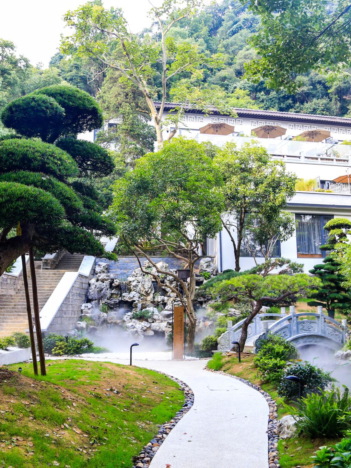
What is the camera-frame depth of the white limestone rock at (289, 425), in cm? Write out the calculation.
Edges: (288, 414), (288, 438)
Real size across the view ~ 32.5 cm
Size in pixels = 438 - 414 = 24 px
Focal length ~ 430 px
Depth = focal length * real size / size in pixels = 430 * 32.5 / 24 = 582.3 cm
